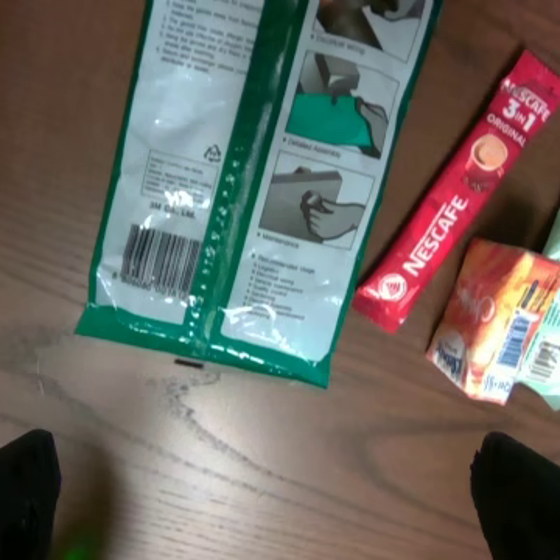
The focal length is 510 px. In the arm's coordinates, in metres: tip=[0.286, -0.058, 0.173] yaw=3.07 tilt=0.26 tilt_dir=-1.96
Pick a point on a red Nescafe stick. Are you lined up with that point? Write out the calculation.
Red Nescafe stick: pixel (532, 92)
Spot straight below the gripper: (234, 278)
Error right in the picture ≈ 0.150 m
Error up in the picture ≈ 0.094 m
Picture right, in the arm's axes = (cos(yaw), sin(yaw)) = (cos(3.07), sin(3.07)) = (-0.997, 0.072)
Picture up, in the arm's axes = (-sin(yaw), cos(yaw)) = (-0.072, -0.997)
Move = error right × picture right + error up × picture up = 0.150 × (-0.997, 0.072) + 0.094 × (-0.072, -0.997) = (-0.156, -0.083) m
New position = tip + move = (0.286, -0.058) + (-0.156, -0.083) = (0.130, -0.141) m
Distance to move = √((-0.156)² + (-0.083)²) = 0.177 m
Lined up (within 0.02 m)? 0.177 ≥ 0.02, so no
